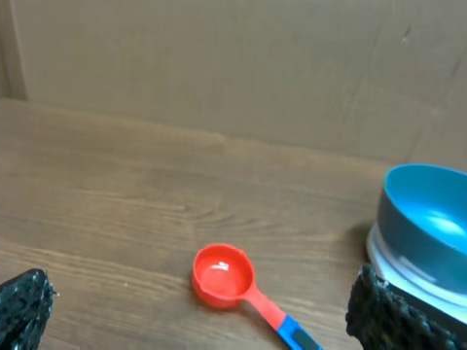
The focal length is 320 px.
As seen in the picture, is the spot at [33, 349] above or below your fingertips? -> below
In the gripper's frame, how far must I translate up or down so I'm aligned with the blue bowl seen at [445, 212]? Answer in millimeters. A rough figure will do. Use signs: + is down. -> 148
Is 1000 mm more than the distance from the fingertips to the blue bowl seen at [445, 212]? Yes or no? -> yes
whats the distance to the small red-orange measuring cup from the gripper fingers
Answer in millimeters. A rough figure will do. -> 257
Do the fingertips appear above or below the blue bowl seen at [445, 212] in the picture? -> below
